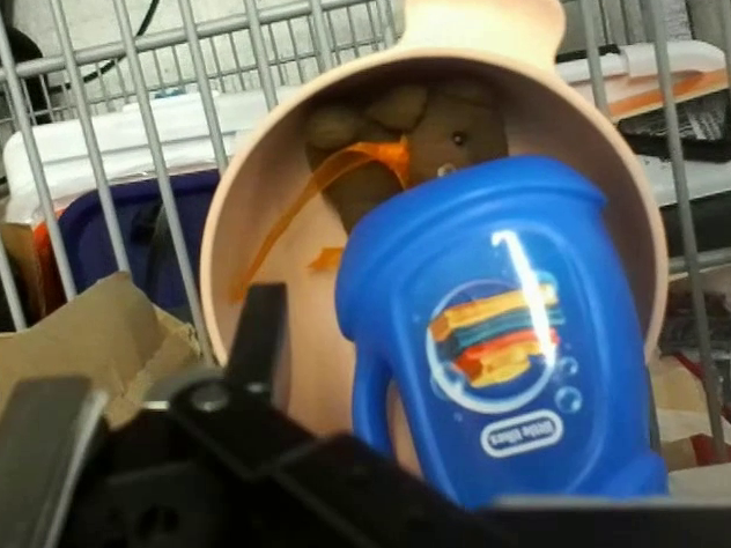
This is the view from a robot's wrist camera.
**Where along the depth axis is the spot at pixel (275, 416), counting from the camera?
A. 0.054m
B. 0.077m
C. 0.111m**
C.

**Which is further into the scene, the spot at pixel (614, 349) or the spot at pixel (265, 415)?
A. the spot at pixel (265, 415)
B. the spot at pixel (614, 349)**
B.

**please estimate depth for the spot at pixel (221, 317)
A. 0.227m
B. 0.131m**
A.

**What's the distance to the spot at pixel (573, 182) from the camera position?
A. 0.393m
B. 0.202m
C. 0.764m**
B.

